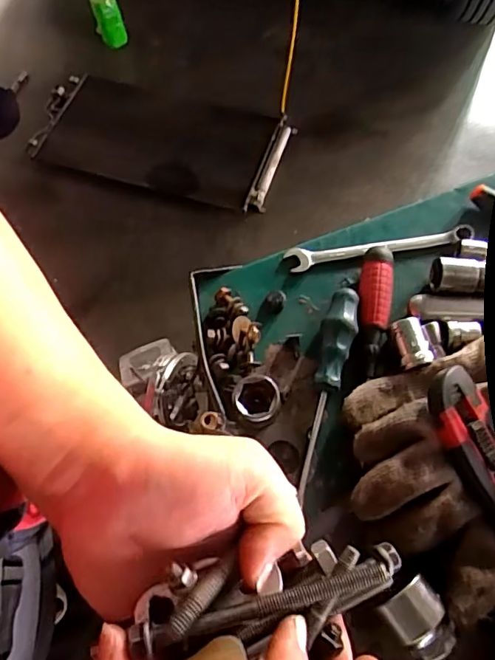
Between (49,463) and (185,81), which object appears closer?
(49,463)

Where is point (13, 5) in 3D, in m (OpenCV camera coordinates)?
(-0.917, -1.274, 2.027)

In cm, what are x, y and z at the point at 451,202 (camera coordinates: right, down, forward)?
(18.4, -11.5, 46.6)

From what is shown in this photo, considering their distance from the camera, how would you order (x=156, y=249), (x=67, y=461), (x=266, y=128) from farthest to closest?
(x=266, y=128) → (x=156, y=249) → (x=67, y=461)

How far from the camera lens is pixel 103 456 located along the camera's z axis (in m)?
0.223

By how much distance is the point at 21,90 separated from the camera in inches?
69.83

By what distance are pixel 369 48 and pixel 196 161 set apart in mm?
649

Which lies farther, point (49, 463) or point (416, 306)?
point (416, 306)

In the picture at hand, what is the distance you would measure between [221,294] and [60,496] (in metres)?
0.230

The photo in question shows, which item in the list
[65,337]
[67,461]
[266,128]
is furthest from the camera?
[266,128]

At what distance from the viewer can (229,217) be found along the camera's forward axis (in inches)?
57.25

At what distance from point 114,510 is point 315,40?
1696mm

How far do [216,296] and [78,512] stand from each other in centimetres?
23.3

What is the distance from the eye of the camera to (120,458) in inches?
8.66

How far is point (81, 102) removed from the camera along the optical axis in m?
1.665

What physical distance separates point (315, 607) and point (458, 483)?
5.94 inches

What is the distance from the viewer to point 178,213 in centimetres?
147.8

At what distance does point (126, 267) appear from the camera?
1.474 m

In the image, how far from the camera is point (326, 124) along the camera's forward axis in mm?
1543

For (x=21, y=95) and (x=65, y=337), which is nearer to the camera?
(x=65, y=337)

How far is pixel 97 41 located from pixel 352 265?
1.746 metres

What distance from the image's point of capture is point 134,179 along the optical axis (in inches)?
59.93

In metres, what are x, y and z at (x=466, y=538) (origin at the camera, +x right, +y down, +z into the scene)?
(0.140, 0.133, 0.330)
